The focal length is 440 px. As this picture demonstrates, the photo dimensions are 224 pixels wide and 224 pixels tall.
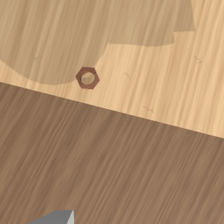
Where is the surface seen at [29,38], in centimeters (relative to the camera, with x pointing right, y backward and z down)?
(-4.0, -22.0, -3.6)

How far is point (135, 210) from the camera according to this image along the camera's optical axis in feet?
0.68

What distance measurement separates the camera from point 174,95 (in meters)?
0.21

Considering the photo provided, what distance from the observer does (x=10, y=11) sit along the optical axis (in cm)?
22.3

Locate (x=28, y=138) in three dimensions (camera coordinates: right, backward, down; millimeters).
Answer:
(-39, -216, 12)

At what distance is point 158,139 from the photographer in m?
0.21

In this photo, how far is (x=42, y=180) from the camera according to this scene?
0.21m

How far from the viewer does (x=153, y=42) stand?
0.22 m

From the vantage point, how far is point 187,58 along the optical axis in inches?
8.42

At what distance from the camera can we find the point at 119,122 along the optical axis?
0.701 ft

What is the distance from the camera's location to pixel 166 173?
20.9cm

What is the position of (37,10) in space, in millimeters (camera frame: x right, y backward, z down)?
(-36, -222, -50)
